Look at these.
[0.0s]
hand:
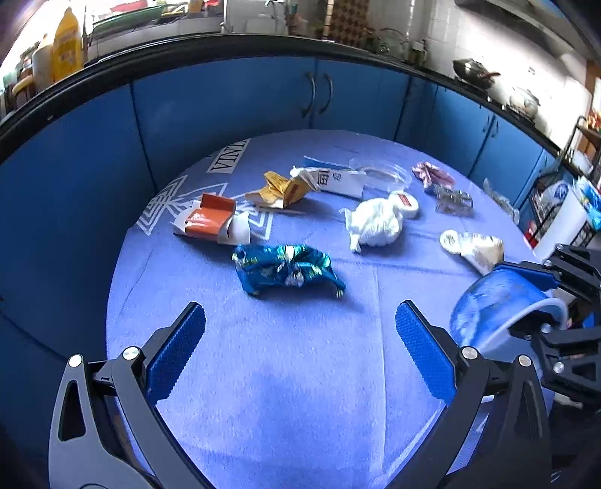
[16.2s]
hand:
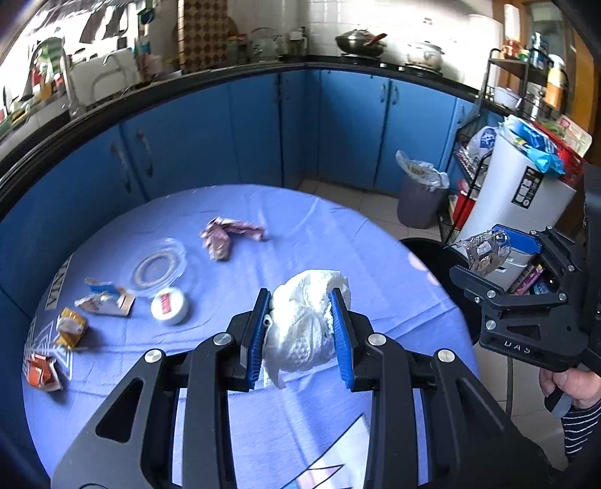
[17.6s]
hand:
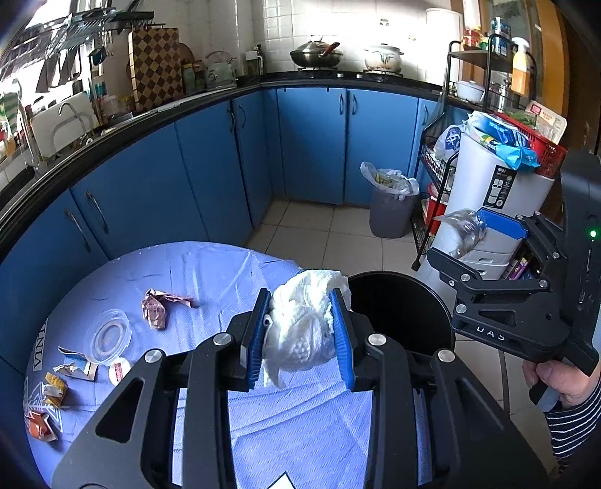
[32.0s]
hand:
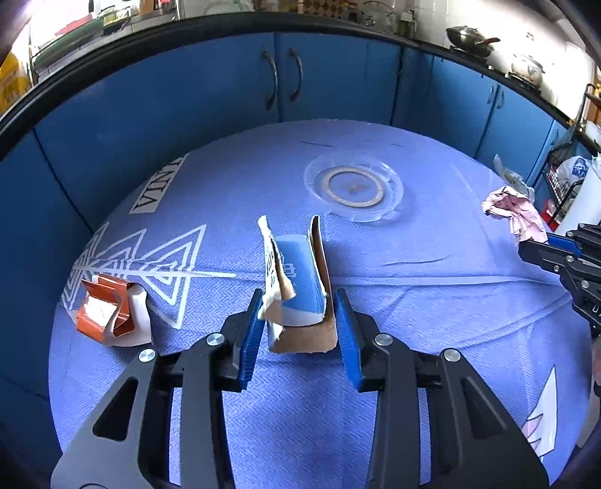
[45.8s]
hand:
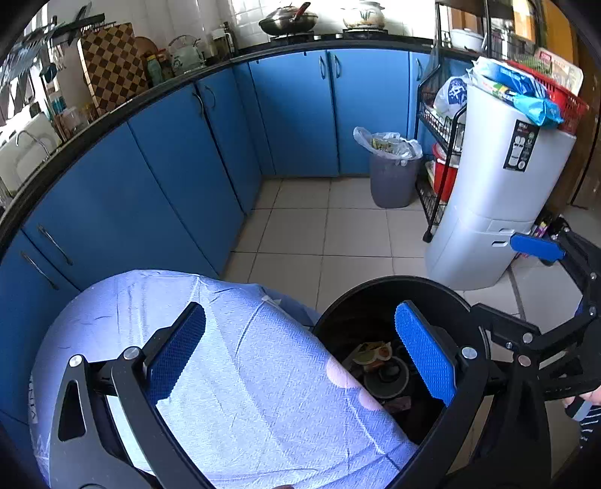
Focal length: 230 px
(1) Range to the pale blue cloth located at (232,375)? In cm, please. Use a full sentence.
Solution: The z-distance from the camera to the pale blue cloth located at (232,375) is 15.5 centimetres.
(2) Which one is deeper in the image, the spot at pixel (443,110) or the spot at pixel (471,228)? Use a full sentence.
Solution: Between the spot at pixel (471,228) and the spot at pixel (443,110), the greater distance from the camera belongs to the spot at pixel (443,110).
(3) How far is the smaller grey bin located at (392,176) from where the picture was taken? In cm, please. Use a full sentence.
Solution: The estimated depth of the smaller grey bin located at (392,176) from the camera is 95.6 centimetres.
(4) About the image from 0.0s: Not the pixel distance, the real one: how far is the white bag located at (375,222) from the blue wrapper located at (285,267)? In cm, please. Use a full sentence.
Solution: The actual distance between the white bag located at (375,222) and the blue wrapper located at (285,267) is close to 9.5 centimetres.
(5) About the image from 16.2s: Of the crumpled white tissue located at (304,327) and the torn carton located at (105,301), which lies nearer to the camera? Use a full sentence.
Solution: Measured from the camera, the closer of the crumpled white tissue located at (304,327) and the torn carton located at (105,301) is the crumpled white tissue.
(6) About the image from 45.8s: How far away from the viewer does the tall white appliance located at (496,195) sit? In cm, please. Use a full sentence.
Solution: The tall white appliance located at (496,195) sits 43.6 centimetres from the camera.
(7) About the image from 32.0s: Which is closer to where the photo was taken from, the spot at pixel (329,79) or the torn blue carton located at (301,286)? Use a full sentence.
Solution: Between the torn blue carton located at (301,286) and the spot at pixel (329,79), the nearer to the camera turns out to be the torn blue carton located at (301,286).
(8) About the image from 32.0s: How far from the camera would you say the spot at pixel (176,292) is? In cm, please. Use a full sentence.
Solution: The z-distance from the camera to the spot at pixel (176,292) is 13.7 centimetres.
